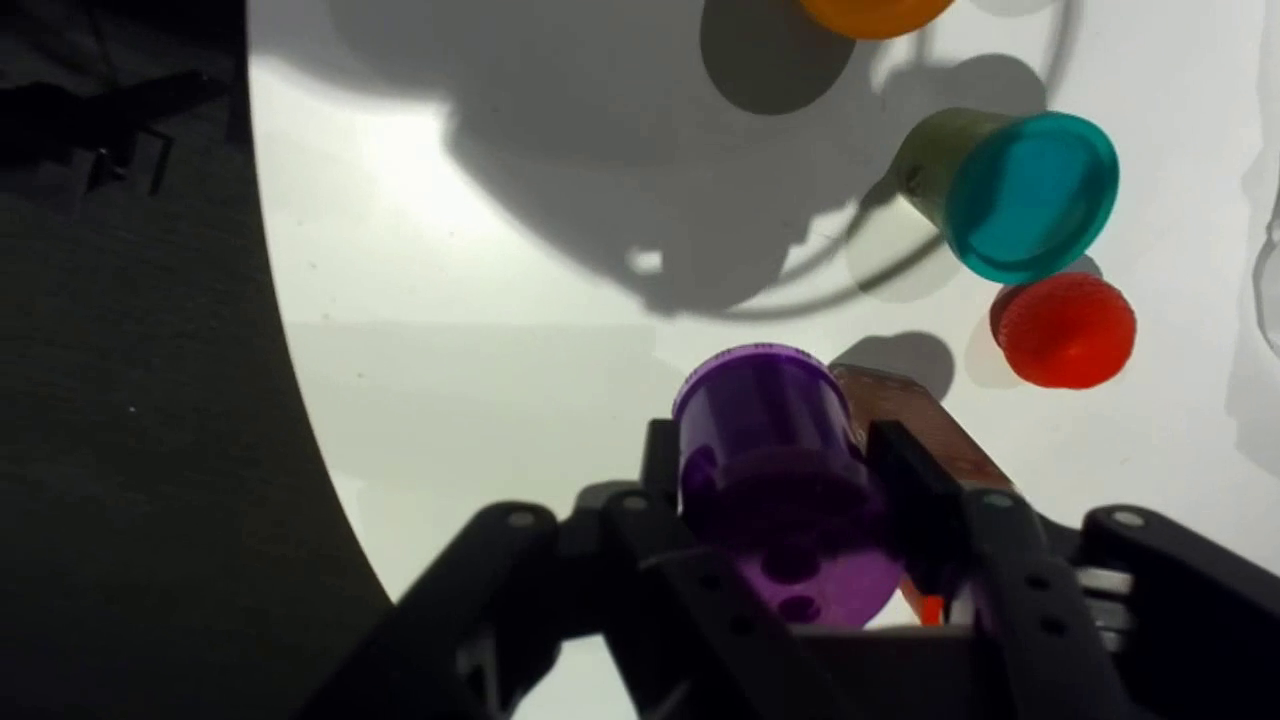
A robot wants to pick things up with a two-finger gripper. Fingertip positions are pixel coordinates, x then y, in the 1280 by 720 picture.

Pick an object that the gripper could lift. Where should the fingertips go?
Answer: [[920, 275], [1048, 66]]

